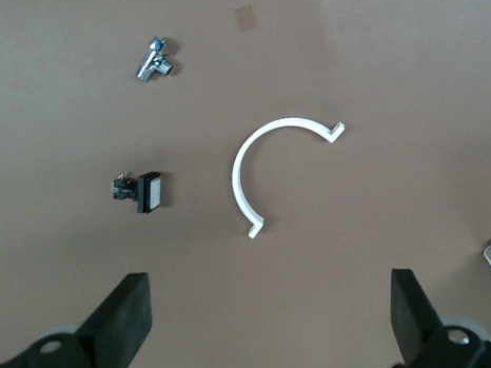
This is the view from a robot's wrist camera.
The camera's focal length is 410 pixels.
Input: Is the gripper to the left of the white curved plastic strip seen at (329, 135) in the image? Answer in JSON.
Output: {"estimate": true}
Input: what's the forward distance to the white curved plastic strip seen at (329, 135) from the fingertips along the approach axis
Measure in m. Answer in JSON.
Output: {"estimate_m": 0.38}
